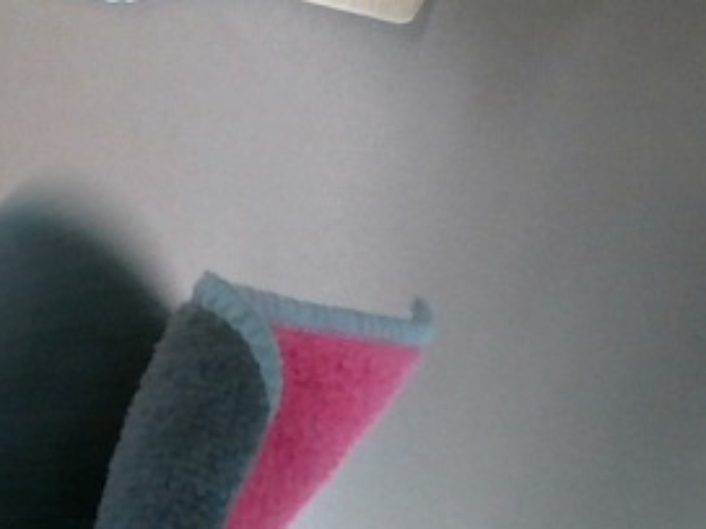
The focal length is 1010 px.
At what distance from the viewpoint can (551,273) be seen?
1.148 feet

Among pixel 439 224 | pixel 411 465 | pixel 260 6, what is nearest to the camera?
pixel 260 6

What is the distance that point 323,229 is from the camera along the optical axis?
0.363 m

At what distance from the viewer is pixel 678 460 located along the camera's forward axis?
1.273 feet

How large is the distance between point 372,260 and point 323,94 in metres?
0.068

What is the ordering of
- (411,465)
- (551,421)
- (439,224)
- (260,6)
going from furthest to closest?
1. (411,465)
2. (551,421)
3. (439,224)
4. (260,6)

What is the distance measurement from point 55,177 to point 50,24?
6.7 cm

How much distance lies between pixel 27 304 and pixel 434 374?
234mm

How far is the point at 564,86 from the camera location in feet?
1.009

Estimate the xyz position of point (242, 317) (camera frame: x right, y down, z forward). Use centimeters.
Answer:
(-1.7, 0.8, 15.3)

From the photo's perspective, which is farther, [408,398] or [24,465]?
[408,398]

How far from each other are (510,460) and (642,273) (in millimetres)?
108

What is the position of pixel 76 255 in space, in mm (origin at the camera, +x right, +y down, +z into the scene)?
(-54, -2, 192)

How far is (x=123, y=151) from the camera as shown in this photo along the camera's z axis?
0.364 meters

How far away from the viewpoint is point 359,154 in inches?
13.37

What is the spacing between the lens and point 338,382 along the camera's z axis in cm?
16.8

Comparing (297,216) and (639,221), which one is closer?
(639,221)

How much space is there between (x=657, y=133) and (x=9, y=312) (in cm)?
20.5

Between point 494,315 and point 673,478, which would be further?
point 673,478

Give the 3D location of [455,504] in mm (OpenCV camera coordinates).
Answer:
(42, 102, 437)

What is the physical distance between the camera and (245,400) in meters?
0.145

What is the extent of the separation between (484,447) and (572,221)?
116 mm

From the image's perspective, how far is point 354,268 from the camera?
0.371 metres
